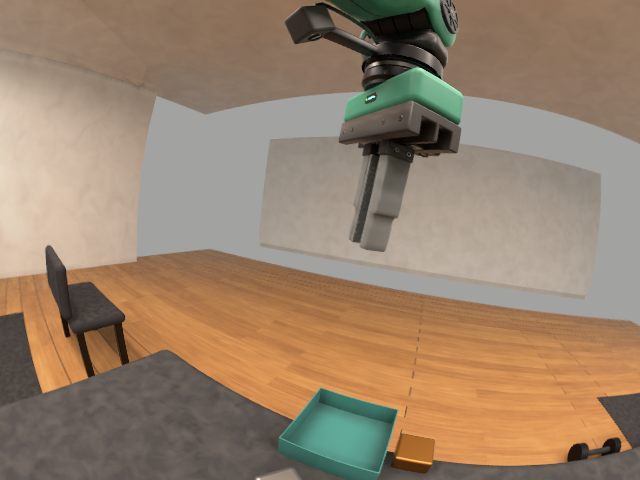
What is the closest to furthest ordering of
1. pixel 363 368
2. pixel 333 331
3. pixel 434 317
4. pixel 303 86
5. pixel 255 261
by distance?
pixel 363 368, pixel 333 331, pixel 434 317, pixel 303 86, pixel 255 261

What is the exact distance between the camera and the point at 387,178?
0.178 meters

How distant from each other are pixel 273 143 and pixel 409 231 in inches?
198.43

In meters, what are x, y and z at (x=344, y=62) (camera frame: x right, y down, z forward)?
(0.347, -2.510, 3.016)

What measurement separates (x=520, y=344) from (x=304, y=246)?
6124 mm

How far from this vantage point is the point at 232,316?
276.3cm

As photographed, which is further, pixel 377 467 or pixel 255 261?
pixel 255 261

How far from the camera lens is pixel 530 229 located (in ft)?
16.401

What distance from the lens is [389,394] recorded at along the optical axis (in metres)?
1.655

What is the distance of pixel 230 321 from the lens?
262.6cm

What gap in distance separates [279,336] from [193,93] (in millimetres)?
4779

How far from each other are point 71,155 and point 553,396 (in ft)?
22.598

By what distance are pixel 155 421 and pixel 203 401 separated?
13.9 centimetres

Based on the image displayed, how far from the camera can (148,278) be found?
3457mm

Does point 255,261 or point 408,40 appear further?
point 255,261

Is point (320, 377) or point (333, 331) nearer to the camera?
point (320, 377)

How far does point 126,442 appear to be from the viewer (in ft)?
0.956

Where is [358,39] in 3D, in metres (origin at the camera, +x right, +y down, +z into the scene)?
(0.028, -0.147, 0.146)

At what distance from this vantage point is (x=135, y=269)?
12.295ft

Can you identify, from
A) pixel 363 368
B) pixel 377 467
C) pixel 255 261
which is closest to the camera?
pixel 377 467

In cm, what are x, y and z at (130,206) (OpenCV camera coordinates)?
(-363.9, -64.3, 396.2)

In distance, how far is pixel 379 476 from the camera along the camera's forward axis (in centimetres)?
33.6

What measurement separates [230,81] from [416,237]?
5514mm
